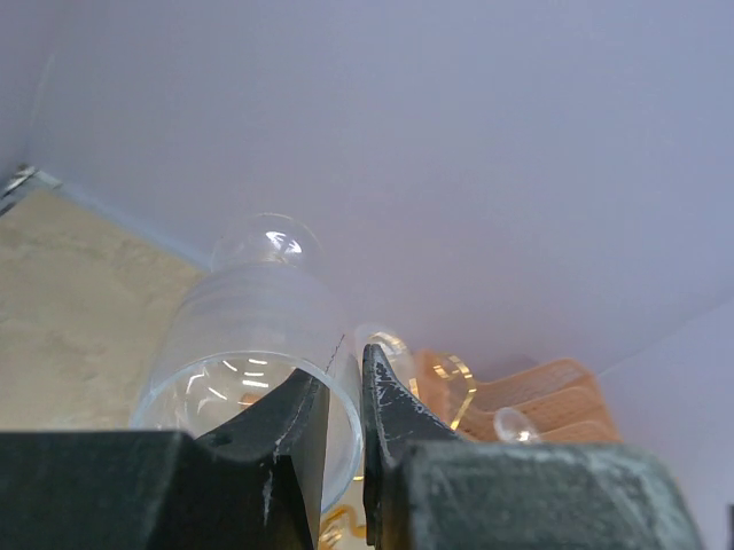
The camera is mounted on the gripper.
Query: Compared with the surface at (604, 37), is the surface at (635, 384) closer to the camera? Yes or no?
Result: no
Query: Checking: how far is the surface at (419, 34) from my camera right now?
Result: about 60.3 centimetres
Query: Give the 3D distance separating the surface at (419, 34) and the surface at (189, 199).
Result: about 44.9 centimetres
